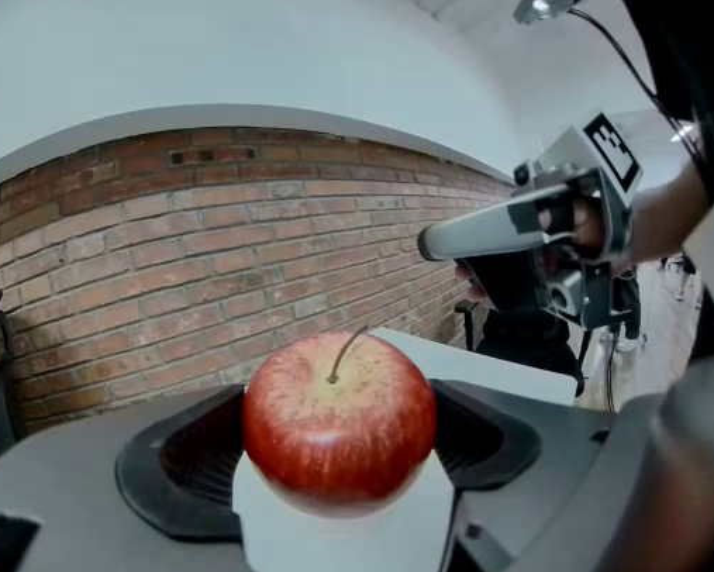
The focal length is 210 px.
<question>So how far away from us is point 268,110 in this picture (inches)? Round it. Use a full sentence.</question>
<answer>Looking through the camera, point 268,110 is about 15 in away.</answer>
<question>Order the red apple near 338,417 and point 268,261 by distance to the camera: which is closest? Use a full sentence.</question>
<answer>The nearer to the camera, of the red apple near 338,417 and point 268,261, is the red apple near 338,417.</answer>
<question>Distance between point 254,317 and the red apple near 338,417 please
Give it in inches. Round it. Use a full sentence.</question>
<answer>Point 254,317 and the red apple near 338,417 are 20 in apart.</answer>
